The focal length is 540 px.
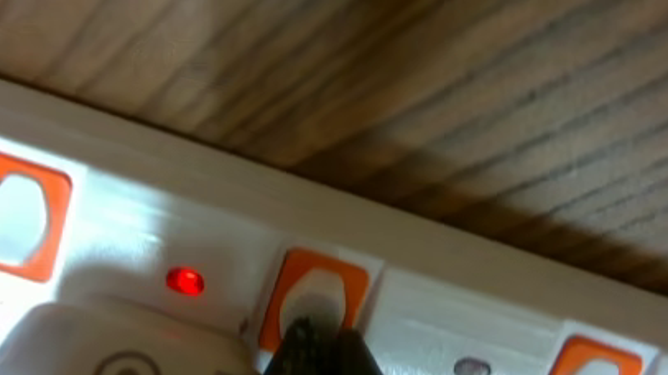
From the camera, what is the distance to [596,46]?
0.284 ft

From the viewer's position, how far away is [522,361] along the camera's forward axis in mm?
99

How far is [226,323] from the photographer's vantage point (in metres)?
0.098

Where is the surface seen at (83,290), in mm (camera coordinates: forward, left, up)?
(96, 45, -18)

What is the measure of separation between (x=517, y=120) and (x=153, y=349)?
0.235 ft

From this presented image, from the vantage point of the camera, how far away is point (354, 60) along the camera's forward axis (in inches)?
3.64

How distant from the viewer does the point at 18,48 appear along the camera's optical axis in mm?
98

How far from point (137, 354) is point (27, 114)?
0.156 ft

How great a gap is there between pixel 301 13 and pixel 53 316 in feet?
0.204

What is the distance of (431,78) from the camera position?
9.3 centimetres

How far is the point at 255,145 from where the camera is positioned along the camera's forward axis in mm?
104

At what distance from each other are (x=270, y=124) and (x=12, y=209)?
1.84 inches

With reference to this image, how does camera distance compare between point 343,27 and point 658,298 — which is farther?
point 658,298

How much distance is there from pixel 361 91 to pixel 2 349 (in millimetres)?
70

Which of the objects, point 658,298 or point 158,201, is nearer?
point 158,201

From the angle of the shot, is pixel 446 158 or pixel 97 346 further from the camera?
pixel 446 158

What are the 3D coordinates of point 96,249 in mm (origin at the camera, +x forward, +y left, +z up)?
(93, 41, -11)

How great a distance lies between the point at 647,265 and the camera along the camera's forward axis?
0.112 metres

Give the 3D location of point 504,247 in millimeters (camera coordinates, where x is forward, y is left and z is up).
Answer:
(109, -34, -12)

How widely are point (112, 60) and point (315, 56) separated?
0.124 ft

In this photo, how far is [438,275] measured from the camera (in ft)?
0.313
